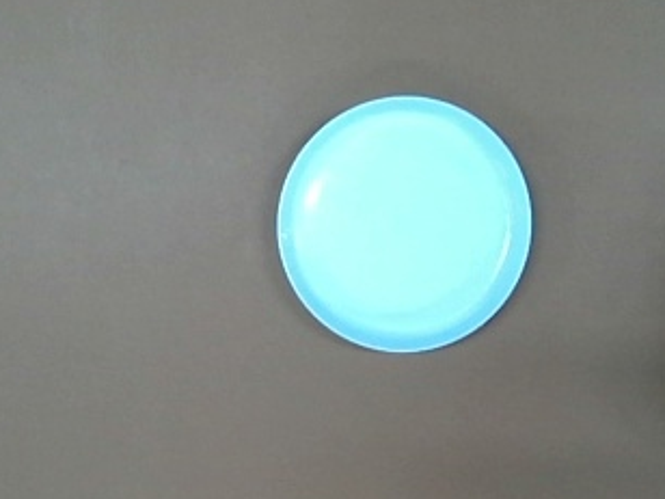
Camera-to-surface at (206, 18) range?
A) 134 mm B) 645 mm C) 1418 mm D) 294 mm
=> B)
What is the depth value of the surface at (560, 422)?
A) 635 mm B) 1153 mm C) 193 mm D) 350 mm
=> A)
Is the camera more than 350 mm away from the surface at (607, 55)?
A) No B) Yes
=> B)
